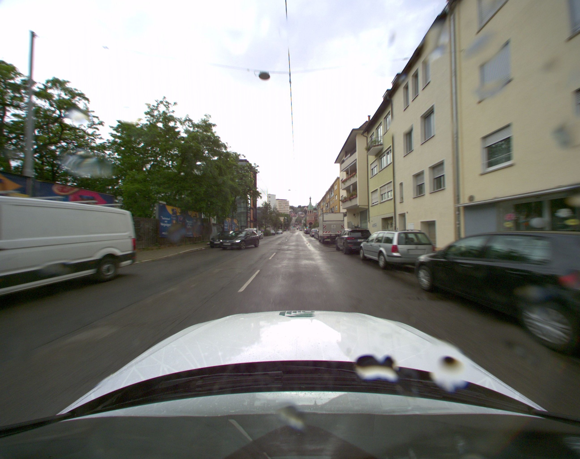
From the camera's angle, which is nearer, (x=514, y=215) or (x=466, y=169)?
(x=514, y=215)

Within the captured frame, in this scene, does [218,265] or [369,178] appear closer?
[218,265]

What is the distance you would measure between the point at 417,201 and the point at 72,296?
52.5 feet

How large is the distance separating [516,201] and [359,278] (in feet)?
23.0

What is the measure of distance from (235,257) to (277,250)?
388 centimetres

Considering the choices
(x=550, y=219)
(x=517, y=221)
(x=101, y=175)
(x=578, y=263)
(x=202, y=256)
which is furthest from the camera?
(x=101, y=175)

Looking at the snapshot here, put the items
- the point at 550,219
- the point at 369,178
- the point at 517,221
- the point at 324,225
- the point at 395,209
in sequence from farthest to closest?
the point at 369,178 → the point at 324,225 → the point at 395,209 → the point at 517,221 → the point at 550,219

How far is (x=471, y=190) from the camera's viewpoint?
31.9 ft

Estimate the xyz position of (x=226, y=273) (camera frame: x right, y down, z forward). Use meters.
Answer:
(-2.37, 1.58, 7.64)

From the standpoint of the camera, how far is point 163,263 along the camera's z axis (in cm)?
1025

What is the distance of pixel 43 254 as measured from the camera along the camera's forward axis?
497cm

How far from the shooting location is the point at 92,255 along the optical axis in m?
6.16

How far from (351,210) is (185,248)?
2431 cm

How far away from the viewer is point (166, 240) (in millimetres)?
17333

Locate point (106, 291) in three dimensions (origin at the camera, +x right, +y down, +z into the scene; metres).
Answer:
(-4.79, 1.58, 5.55)

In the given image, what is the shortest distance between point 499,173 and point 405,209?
271 inches

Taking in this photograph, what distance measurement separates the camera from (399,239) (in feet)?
24.8

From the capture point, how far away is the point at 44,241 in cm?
502

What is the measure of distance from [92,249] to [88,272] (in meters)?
0.63

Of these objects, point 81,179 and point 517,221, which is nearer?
point 517,221

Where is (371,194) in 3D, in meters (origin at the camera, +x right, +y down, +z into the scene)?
(8.11, -3.48, 22.69)

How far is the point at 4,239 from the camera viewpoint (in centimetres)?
436

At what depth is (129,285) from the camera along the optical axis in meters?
6.03
